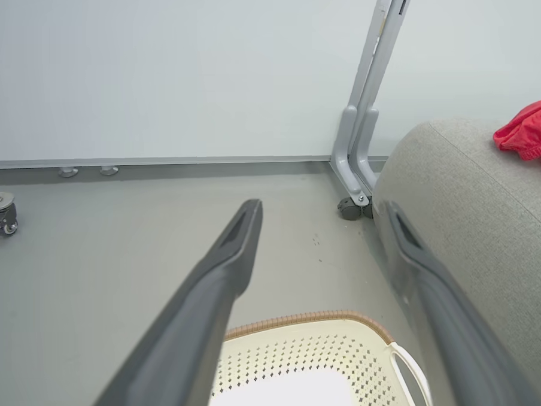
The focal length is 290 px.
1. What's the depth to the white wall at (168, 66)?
Approximately 607 mm.
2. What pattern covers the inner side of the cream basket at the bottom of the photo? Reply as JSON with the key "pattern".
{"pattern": "small holes"}
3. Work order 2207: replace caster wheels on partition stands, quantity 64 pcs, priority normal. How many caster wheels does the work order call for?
64 pcs
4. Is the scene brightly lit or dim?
Brightly lit
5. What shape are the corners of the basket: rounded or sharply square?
Rounded
